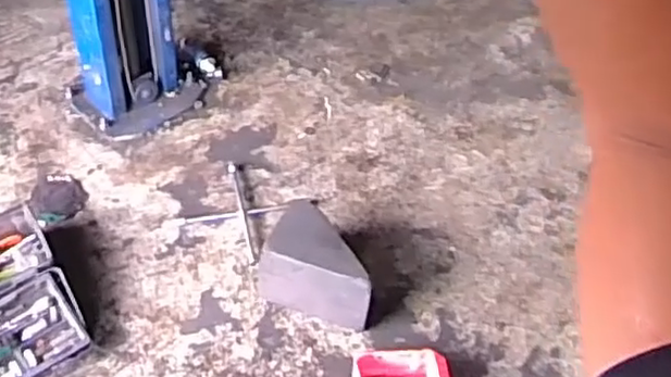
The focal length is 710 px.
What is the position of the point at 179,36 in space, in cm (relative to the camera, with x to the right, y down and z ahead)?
(-59.4, -57.8, 261.6)

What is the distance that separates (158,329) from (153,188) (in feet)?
1.622

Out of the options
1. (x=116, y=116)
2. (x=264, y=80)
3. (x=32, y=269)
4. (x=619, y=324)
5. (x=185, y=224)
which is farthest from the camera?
(x=264, y=80)

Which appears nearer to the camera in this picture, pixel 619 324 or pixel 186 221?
pixel 619 324

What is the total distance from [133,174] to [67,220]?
0.823ft

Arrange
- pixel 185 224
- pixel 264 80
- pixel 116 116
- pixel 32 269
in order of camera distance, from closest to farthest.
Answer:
pixel 32 269 → pixel 185 224 → pixel 116 116 → pixel 264 80

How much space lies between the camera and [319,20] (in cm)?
271.7

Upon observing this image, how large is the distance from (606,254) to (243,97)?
221.1 cm

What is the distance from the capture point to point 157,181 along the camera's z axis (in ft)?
6.941

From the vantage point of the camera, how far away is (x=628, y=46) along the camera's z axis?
0.261 meters

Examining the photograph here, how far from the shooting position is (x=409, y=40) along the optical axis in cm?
271.8

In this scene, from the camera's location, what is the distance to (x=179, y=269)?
74.50 inches

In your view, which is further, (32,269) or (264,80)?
(264,80)

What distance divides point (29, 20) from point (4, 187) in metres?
0.914

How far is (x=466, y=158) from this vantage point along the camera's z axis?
7.301 ft

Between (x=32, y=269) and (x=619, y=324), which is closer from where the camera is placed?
(x=619, y=324)

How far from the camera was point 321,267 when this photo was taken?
5.504 ft

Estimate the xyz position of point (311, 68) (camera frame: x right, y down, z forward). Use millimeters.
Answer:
(-91, -436, 2556)

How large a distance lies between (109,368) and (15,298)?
0.943 feet

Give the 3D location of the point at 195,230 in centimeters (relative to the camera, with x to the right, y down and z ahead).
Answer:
(-40.1, 11.9, 199.7)

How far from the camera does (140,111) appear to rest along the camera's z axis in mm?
2310

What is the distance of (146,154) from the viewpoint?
2184 millimetres

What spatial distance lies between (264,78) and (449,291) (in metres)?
1.053
